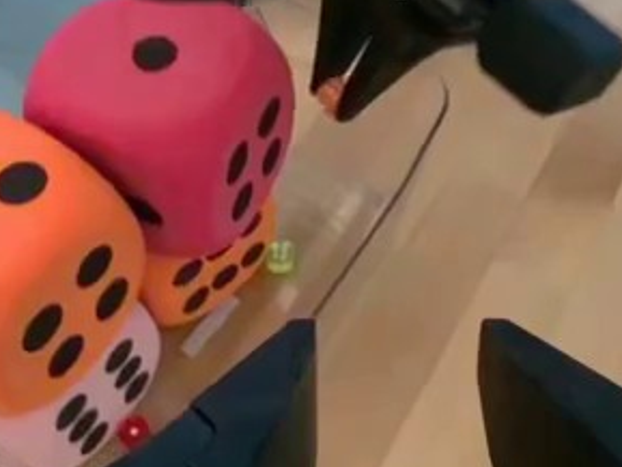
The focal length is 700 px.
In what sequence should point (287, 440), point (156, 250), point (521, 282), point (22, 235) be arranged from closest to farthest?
point (287, 440) → point (22, 235) → point (156, 250) → point (521, 282)

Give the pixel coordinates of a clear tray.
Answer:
(364,190)

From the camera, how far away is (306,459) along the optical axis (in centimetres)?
9.1

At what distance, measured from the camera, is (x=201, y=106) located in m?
0.245

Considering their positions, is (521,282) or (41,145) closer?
(41,145)

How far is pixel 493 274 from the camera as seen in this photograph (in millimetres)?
400

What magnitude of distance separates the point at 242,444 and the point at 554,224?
0.386 m

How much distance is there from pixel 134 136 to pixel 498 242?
245mm

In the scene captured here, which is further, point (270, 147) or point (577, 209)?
point (577, 209)

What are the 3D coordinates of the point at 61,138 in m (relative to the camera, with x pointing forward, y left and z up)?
(0.248, 0.088, 0.034)

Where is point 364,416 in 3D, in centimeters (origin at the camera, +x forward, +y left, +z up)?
(35.4, -2.7, -9.3)

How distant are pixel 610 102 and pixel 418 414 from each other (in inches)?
10.44

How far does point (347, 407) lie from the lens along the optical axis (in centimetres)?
35.6

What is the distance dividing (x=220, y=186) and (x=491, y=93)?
0.911 feet

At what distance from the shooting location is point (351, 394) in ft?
1.180

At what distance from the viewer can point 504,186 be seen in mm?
433

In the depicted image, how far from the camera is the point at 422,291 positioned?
15.46 inches

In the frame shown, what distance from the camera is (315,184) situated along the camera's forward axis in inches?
16.95
